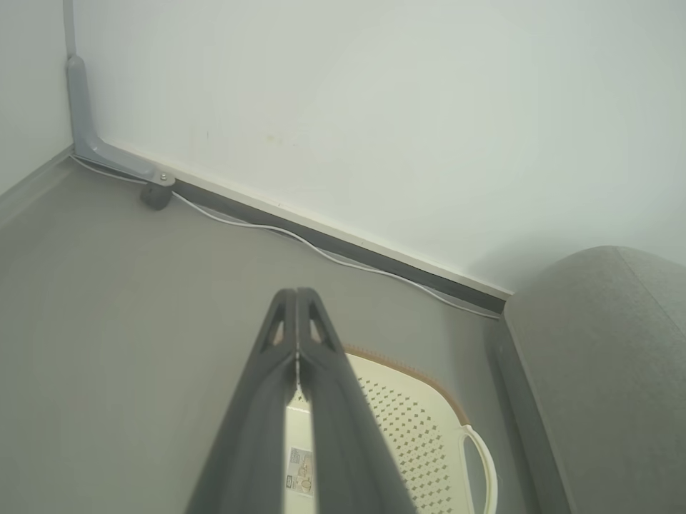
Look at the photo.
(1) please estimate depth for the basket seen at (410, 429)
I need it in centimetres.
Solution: 52 centimetres.
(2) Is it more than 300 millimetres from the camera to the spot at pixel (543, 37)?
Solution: yes
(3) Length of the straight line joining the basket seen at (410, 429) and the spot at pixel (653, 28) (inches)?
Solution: That's roughly 27 inches.
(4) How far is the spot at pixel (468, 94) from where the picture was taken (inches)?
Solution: Somewhere near 24 inches.
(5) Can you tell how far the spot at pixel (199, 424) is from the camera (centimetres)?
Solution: 47 centimetres from the camera.
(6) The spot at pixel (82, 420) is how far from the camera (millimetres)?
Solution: 411 millimetres, roughly.
